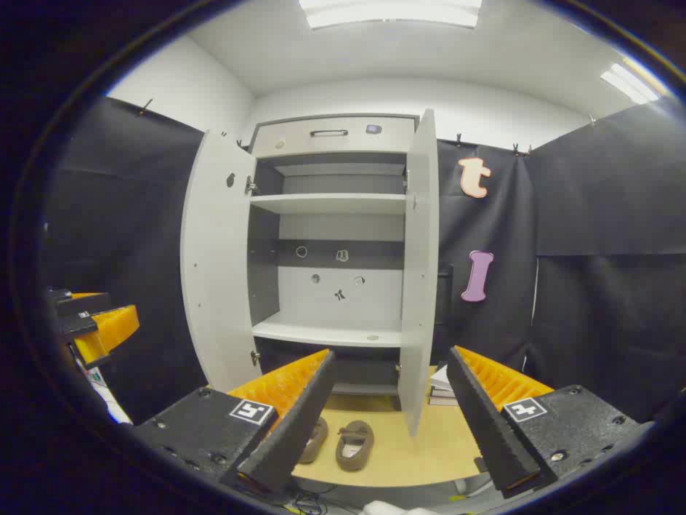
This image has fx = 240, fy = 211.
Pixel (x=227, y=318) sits 52.4 cm from the camera.
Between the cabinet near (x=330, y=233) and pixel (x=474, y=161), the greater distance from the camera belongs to pixel (x=474, y=161).
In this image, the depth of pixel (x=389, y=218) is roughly 87.8 cm.
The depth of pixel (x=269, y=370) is 69.5 cm.
